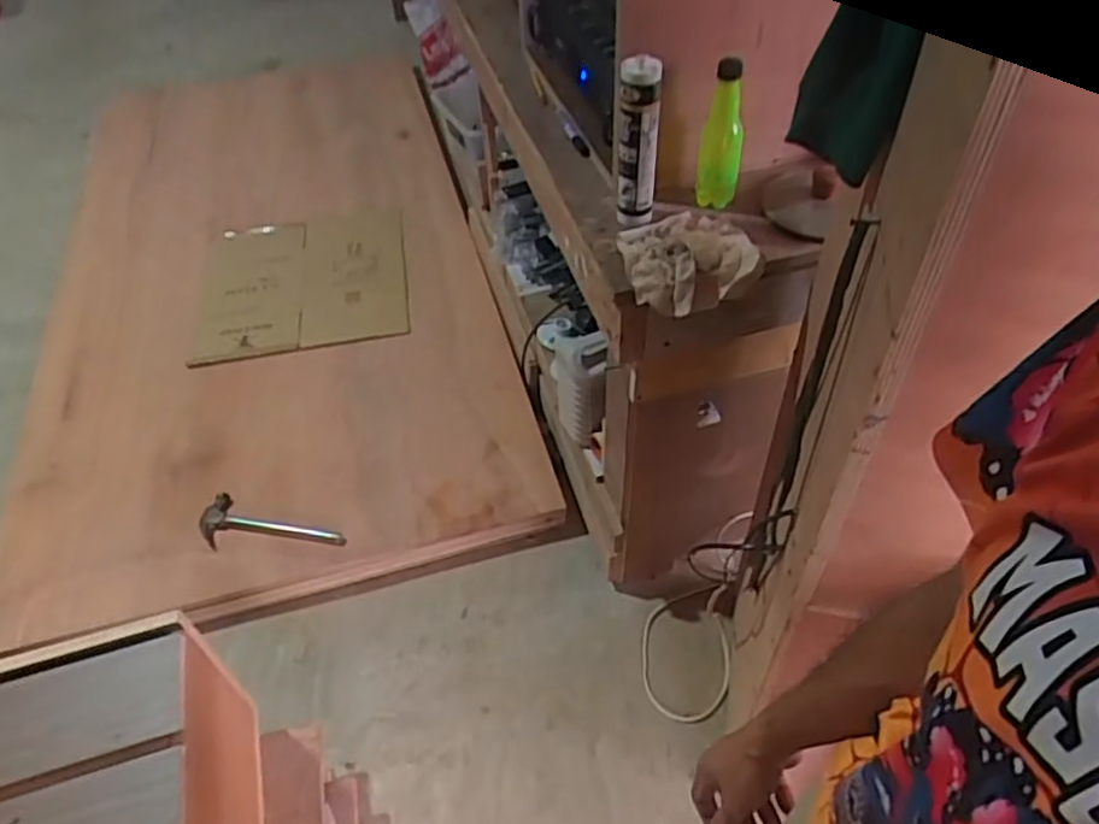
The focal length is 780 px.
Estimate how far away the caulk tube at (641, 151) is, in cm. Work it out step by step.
Edges: (642, 54), (630, 226)
Real size ≈ 22.3 cm
Size in pixels = √((642 − 630)² + (226 − 54)²) = 172 px
Distance = focal length × real size / size in pixels = 780 × 22.3 / 172 = 101.1 cm
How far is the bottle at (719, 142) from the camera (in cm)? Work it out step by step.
Edges: (734, 56), (712, 209)
Real size ≈ 20.8 cm
Size in pixels = √((734 − 712)² + (209 − 56)²) = 155 px
Distance = focal length × real size / size in pixels = 780 × 20.8 / 155 = 104.7 cm
